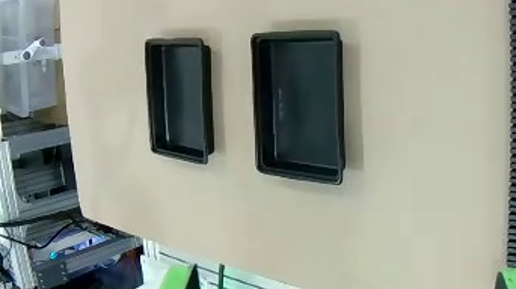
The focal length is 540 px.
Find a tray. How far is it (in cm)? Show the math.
Location: (297, 63)
Edge pixels: (296, 31), (300, 179)
Apparent size = sqrt((300 - 296)^2 + (179 - 31)^2) = 148 px
True size: about 19.0 cm
Depth = focal length * true size / apparent size = 540 * 19.0 / 148 = 69.3 cm
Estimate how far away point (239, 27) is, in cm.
75.3
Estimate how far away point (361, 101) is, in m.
0.661
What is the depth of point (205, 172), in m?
0.844
